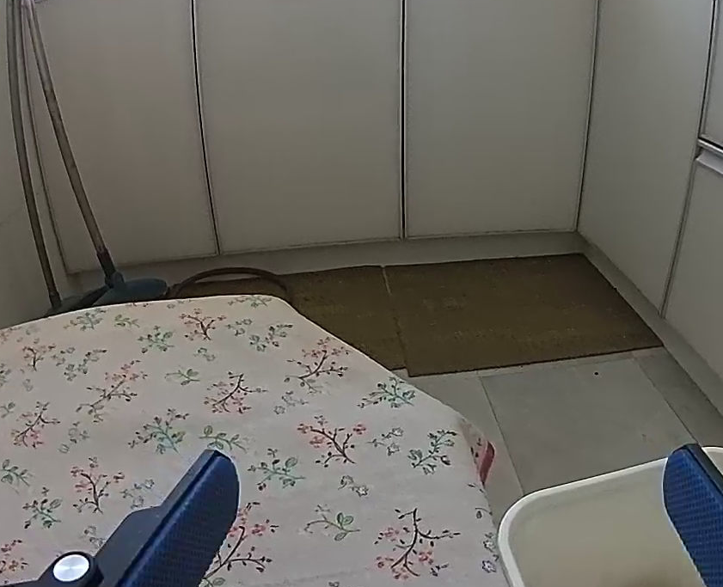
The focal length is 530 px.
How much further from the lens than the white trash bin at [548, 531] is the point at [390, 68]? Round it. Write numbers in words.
Sixty-two centimetres
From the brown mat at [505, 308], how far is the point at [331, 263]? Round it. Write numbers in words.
Forty centimetres
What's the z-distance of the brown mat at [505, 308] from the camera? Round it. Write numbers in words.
One hundred three centimetres
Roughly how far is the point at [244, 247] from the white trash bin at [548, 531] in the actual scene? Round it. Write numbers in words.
Ninety-two centimetres
